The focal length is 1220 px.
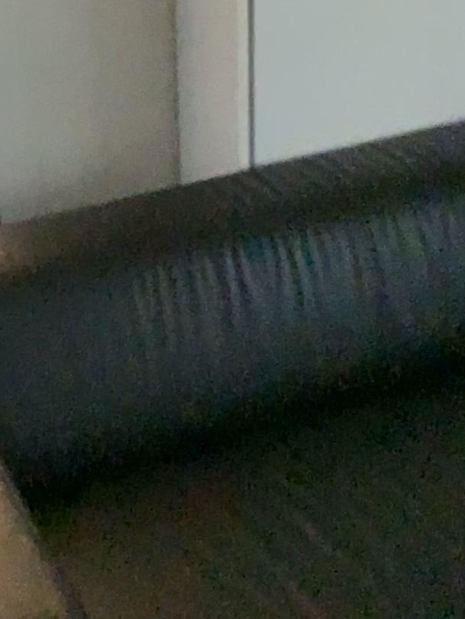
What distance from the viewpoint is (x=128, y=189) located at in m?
2.30

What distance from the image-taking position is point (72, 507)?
5.67 feet

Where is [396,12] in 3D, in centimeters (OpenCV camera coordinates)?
(28, -51, 209)

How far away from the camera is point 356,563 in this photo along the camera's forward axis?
1611mm

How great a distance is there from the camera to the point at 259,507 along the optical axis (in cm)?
171

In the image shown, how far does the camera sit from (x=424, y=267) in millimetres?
2016

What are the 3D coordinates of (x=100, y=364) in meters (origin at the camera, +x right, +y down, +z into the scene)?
(-0.19, 0.08, 1.80)

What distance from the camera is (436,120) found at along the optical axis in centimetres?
224

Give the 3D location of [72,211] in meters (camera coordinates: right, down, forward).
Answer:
(-0.29, -0.18, 2.20)

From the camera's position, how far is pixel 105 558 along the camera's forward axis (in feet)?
5.32

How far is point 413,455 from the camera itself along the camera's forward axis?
1832mm

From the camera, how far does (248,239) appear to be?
189 centimetres
